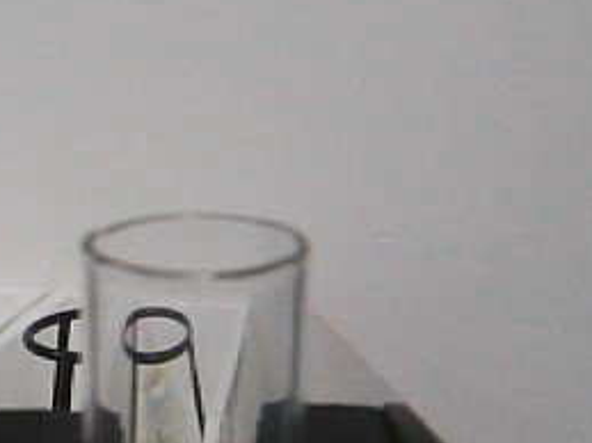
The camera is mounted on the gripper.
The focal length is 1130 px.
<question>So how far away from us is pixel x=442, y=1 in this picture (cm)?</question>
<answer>62.3</answer>
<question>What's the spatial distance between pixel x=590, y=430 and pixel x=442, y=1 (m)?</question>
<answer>0.253</answer>
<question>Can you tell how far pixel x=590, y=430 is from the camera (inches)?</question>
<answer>25.8</answer>
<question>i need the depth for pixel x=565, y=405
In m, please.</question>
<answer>0.656</answer>
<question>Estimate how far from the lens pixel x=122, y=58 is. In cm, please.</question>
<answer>65.6</answer>
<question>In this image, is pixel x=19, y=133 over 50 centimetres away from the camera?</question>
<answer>Yes.</answer>
